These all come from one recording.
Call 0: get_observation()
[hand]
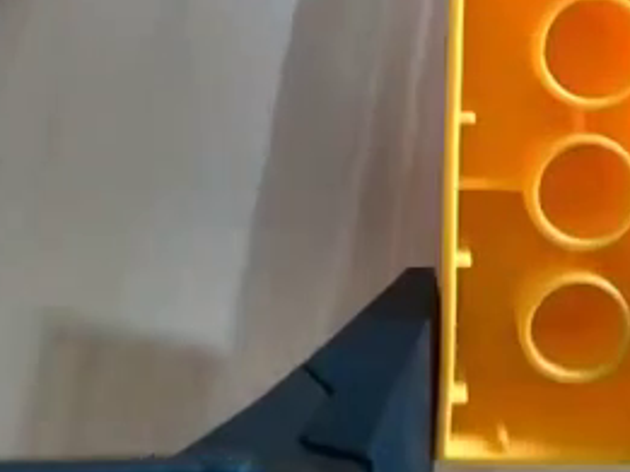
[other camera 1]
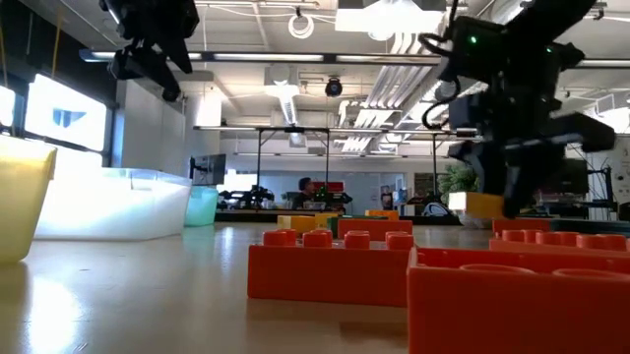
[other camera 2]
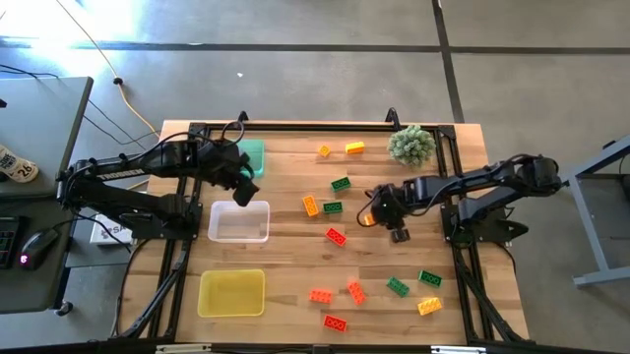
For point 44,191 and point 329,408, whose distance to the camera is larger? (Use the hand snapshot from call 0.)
point 44,191
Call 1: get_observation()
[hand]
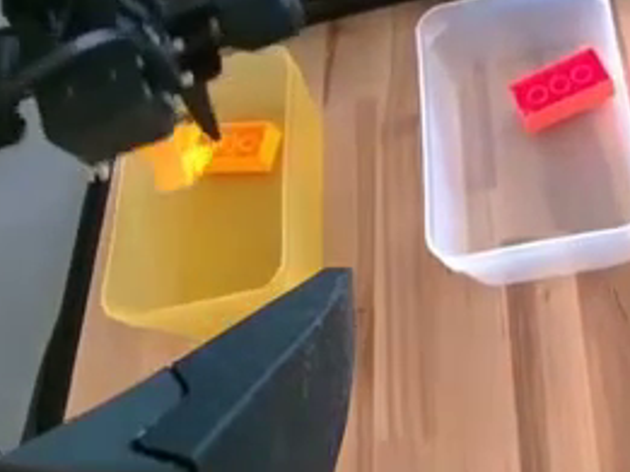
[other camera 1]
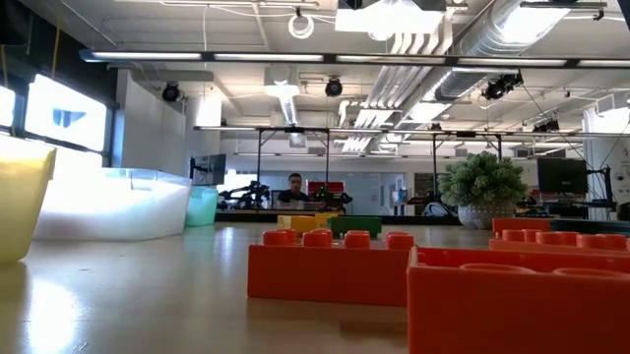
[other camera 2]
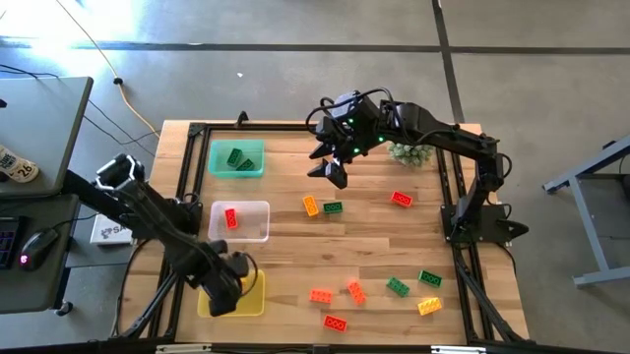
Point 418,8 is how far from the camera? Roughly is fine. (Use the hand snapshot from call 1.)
0.60 m
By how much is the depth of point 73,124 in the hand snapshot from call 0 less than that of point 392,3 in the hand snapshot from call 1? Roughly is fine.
0.47 m
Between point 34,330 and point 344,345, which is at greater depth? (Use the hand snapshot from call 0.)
point 34,330
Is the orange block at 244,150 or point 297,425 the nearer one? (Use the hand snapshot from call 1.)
point 297,425
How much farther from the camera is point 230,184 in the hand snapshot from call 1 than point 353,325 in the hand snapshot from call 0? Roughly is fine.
0.51 m
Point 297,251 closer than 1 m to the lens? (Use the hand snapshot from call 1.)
yes
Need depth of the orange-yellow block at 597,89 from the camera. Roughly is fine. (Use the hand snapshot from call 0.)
0.08 m
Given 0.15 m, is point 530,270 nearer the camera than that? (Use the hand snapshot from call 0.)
yes
